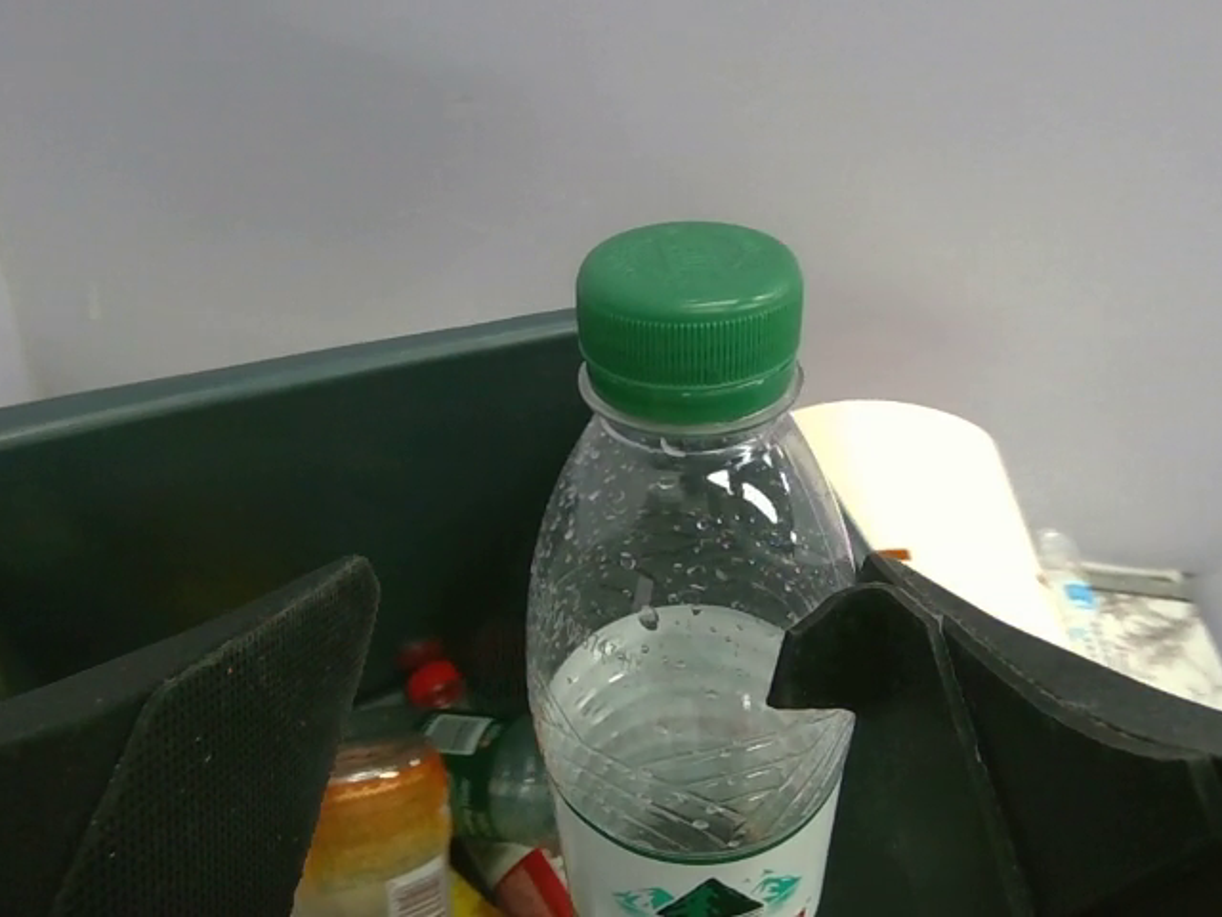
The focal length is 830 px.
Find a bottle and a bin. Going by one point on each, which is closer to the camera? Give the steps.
Bottle: at (694, 539), depth ≈ 12.6 cm
Bin: at (60, 526), depth ≈ 22.5 cm
Depths: 12.6 < 22.5
Answer: bottle
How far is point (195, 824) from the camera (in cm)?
8.9
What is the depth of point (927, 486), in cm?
47.6
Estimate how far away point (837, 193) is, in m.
0.45
